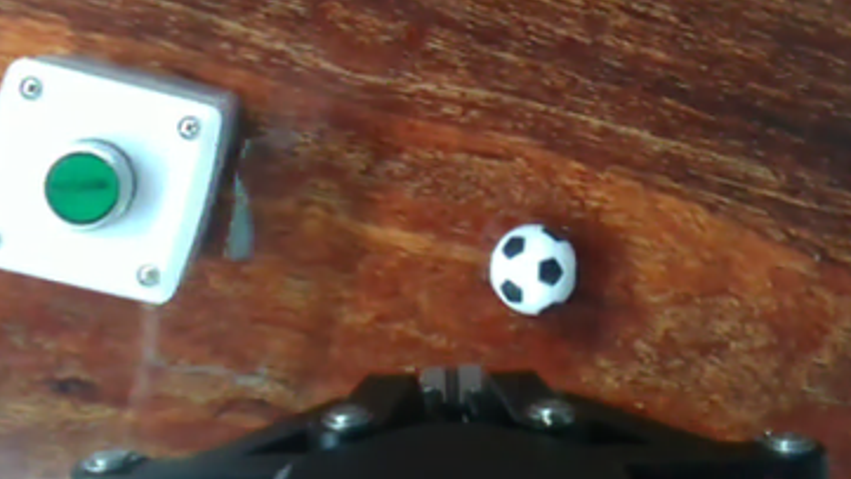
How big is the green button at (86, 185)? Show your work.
Real size ≈ 2.4 cm
Edge pixels: (57, 215), (110, 161)
Size in pixels = √((110 − 57)² + (215 − 161)²) = 76 px
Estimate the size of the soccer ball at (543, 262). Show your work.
Real size ≈ 3.4 cm
Edge pixels: (494, 287), (572, 248)
Size in pixels = √((572 − 494)² + (287 − 248)²) = 87 px
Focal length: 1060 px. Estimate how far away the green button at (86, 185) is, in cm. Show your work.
Depth = focal length × real size ÷ size in pixels = 1060 × 2.4 ÷ 76 = 33.5 cm
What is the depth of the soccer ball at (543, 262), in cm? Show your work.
Depth = focal length × real size ÷ size in pixels = 1060 × 3.4 ÷ 87 = 41.4 cm
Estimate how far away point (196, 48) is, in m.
0.427
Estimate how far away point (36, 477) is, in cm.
42.8
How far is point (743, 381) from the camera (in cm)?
46.1
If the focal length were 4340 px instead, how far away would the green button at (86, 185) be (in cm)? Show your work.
Depth = focal length × real size ÷ size in pixels = 4340 × 2.4 ÷ 76 = 137.1 cm
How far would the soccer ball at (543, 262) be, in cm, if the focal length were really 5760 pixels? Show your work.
Depth = focal length × real size ÷ size in pixels = 5760 × 3.4 ÷ 87 = 225.1 cm
